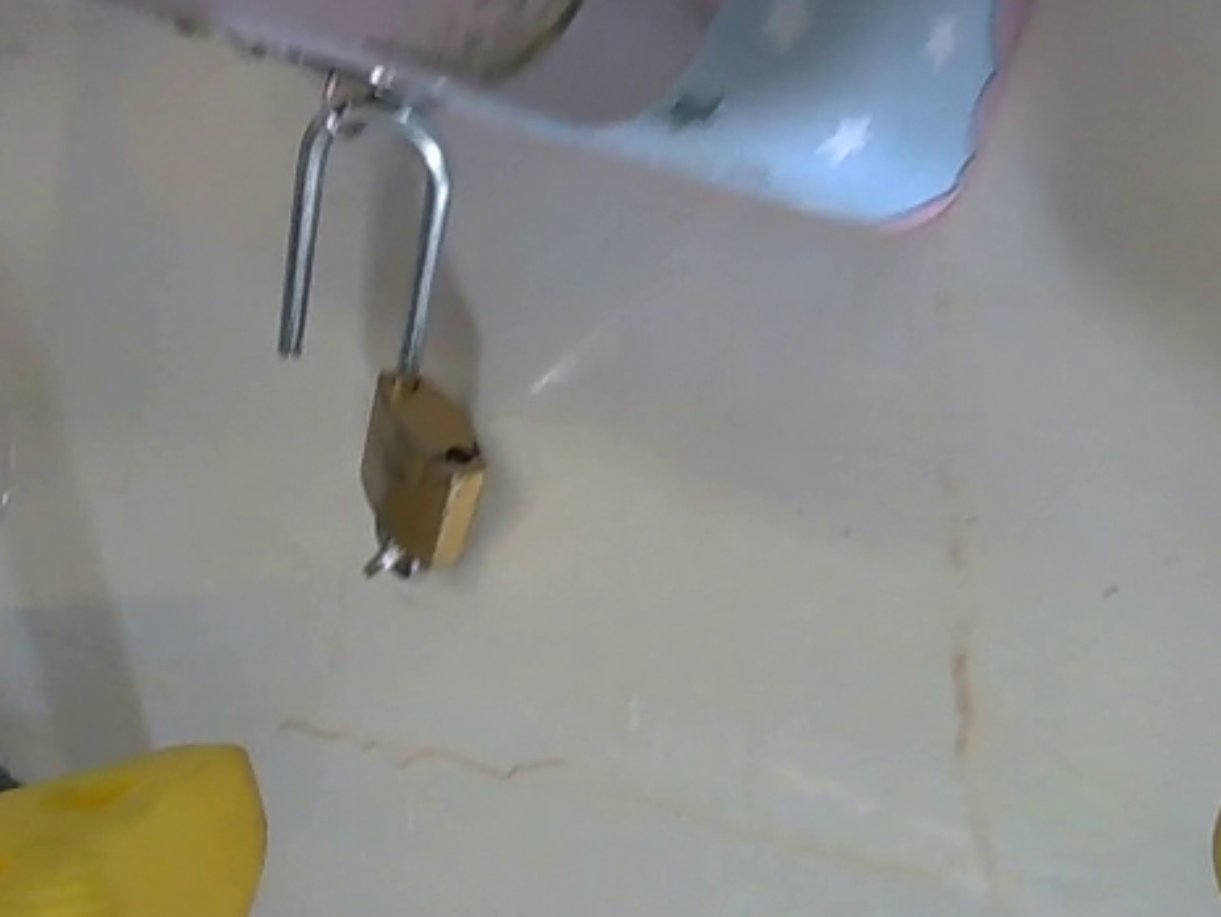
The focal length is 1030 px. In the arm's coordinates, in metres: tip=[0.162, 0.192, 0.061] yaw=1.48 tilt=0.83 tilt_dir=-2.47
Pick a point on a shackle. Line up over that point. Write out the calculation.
Shackle: pixel (436, 237)
Where the gripper would land: (976, 722)
Offset right in the picture ~ -0.095 m
Offset up in the picture ~ 0.078 m
Picture right, in the arm's axes = (cos(yaw), sin(yaw)) = (cos(1.48), sin(1.48)) = (0.091, 0.996)
Picture up, in the arm's axes = (-sin(yaw), cos(yaw)) = (-0.996, 0.091)
Move = offset right * picture right + offset up * picture up = -0.095 * (0.091, 0.996) + 0.078 * (-0.996, 0.091) = (-0.086, -0.088) m
Target = tip + move = (0.162, 0.192) + (-0.086, -0.088) = (0.076, 0.104) m
Length of the move = sqrt((-0.086)**2 + (-0.088)**2) = 0.123 m
Already lined up (within 0.02 m)? 0.123 >= 0.02, so no
